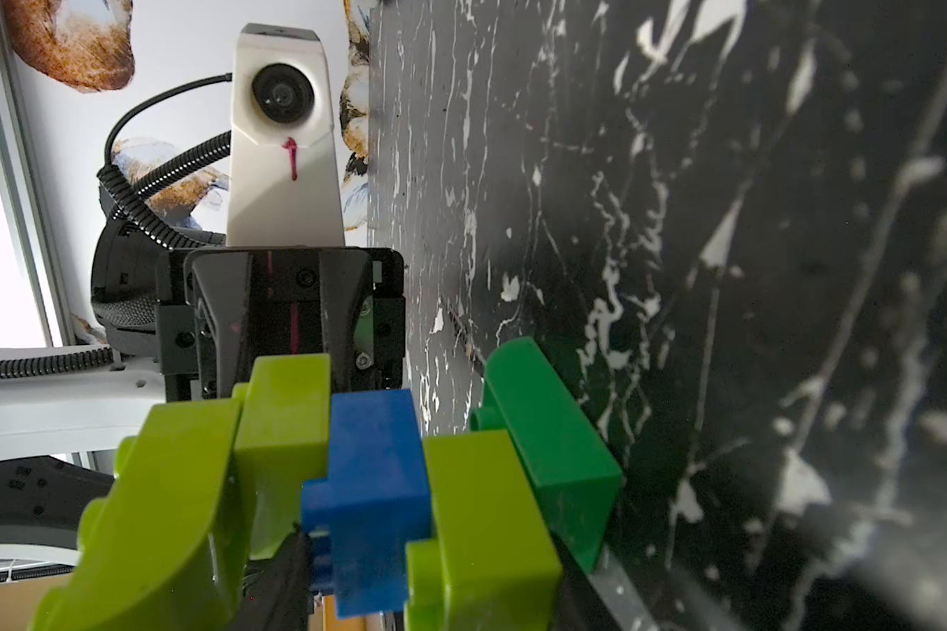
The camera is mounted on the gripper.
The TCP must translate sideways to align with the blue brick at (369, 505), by one centimetre left.
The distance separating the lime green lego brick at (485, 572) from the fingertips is three centimetres.
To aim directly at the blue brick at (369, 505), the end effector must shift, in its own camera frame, up.
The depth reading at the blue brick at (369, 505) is eight centimetres.
